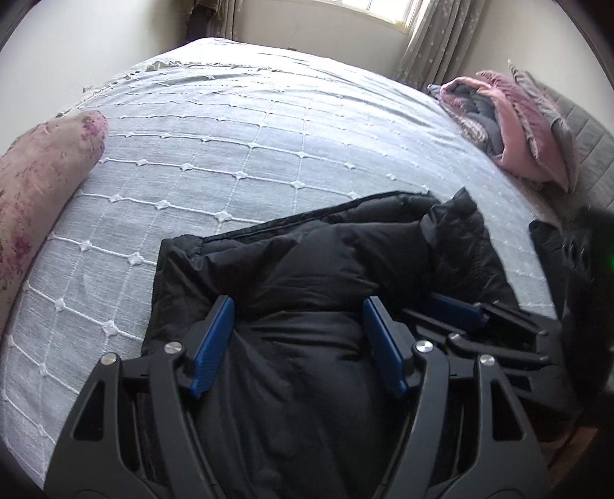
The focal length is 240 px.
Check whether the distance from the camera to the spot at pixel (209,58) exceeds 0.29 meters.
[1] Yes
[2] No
[1]
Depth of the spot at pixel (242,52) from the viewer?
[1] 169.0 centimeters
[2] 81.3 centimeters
[2]
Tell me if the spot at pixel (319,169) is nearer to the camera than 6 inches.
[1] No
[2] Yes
[1]
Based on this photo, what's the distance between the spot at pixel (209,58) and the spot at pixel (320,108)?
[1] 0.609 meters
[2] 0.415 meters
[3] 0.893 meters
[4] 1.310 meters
[1]
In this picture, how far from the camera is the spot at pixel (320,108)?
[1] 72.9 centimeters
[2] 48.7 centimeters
[2]
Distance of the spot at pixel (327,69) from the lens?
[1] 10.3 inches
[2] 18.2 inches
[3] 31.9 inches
[3]
